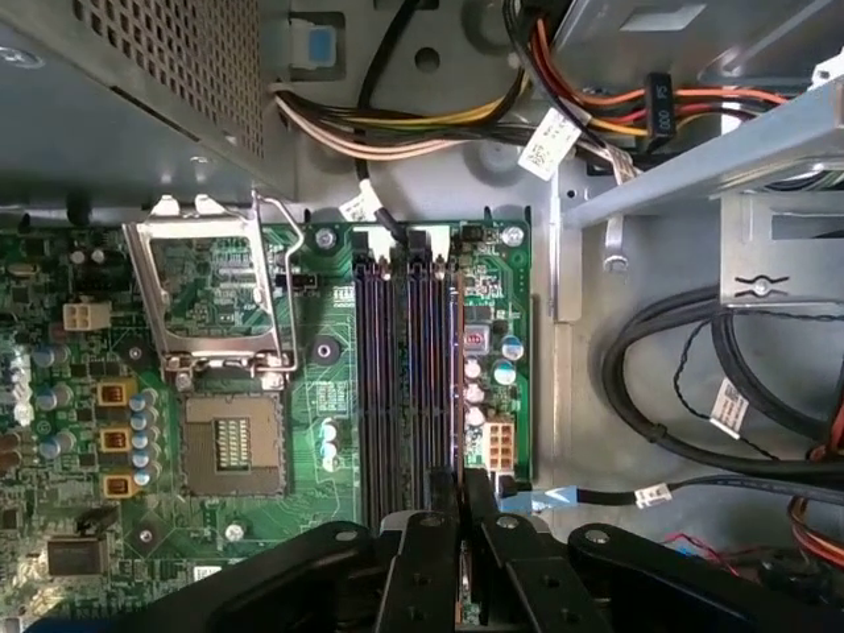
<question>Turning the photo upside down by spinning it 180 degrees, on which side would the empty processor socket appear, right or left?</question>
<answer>right</answer>
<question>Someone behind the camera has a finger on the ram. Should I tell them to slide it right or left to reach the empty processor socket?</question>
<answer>left</answer>
